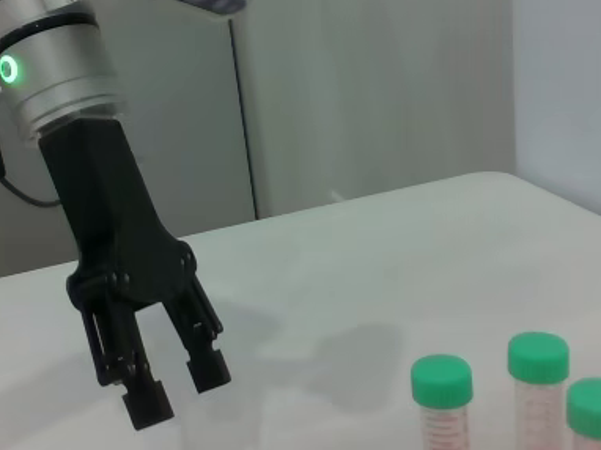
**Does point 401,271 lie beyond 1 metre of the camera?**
no

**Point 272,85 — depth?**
approximately 211 centimetres

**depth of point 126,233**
approximately 46 centimetres

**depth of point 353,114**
approximately 172 centimetres

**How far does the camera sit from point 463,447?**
approximately 35 centimetres

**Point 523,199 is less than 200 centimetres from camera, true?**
yes

